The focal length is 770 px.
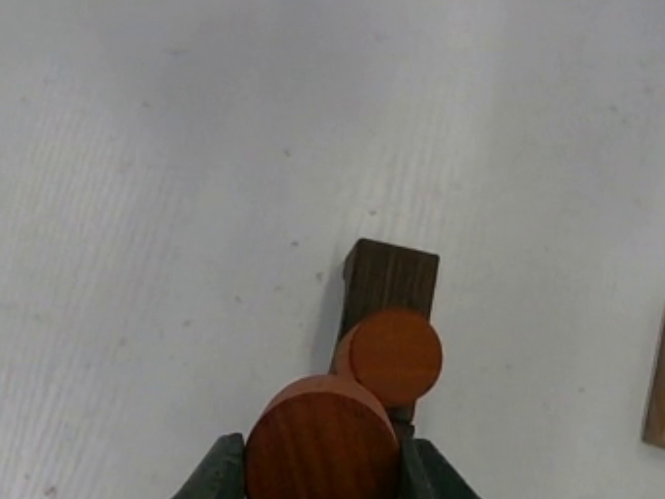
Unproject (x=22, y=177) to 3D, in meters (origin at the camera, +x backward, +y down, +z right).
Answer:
(-0.278, -0.025, -0.111)

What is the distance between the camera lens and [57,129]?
285mm

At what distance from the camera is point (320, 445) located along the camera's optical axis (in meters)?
0.138

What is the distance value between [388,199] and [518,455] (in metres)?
0.108

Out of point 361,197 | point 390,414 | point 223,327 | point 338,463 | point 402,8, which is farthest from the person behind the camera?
point 402,8

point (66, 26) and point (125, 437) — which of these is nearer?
point (125, 437)

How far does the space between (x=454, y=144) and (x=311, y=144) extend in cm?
5.6

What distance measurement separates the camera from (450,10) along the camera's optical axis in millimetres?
320

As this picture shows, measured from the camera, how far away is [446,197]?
298 millimetres

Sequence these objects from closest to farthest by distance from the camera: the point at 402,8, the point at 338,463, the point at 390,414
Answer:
1. the point at 338,463
2. the point at 390,414
3. the point at 402,8

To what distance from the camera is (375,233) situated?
0.954ft

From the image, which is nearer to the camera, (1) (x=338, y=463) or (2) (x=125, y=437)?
(1) (x=338, y=463)

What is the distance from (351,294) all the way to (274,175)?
0.061m

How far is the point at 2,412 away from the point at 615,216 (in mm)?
241

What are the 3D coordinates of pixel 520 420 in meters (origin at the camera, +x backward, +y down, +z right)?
(-0.279, 0.064, 0.070)

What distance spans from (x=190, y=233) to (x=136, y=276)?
0.025 meters

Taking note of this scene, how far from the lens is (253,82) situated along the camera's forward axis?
300mm

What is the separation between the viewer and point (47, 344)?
10.37 inches

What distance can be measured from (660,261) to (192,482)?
9.71 inches

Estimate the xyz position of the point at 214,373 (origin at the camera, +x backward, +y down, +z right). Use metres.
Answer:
(-0.268, 0.044, -0.042)

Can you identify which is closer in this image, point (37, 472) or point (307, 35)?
point (37, 472)

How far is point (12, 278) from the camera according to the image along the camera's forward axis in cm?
26.8

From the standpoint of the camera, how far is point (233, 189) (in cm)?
28.8
